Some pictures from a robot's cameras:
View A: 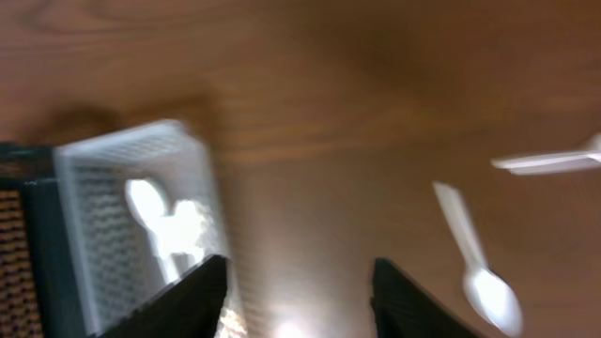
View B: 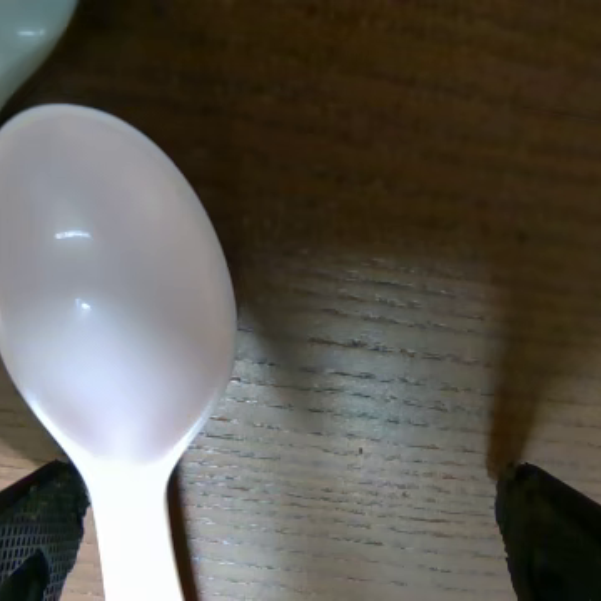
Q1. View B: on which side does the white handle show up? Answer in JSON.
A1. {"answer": "left"}

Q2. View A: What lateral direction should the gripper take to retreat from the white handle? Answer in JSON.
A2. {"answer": "left"}

